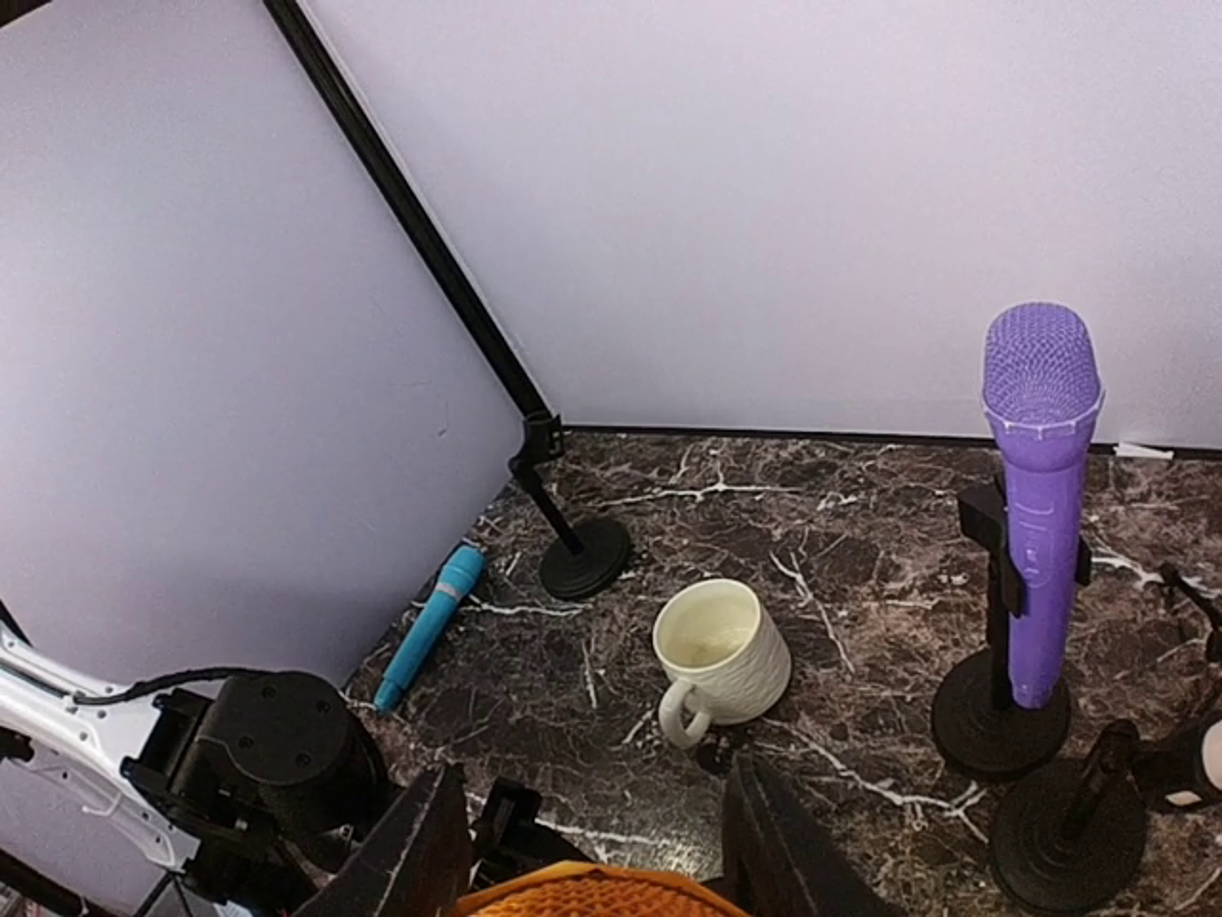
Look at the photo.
<question>What is the position of the white mug expressed in the camera frame? Axes: x right, y down, z forward. Answer in centimetres.</question>
<answer>[9.3, 17.5, 47.7]</answer>
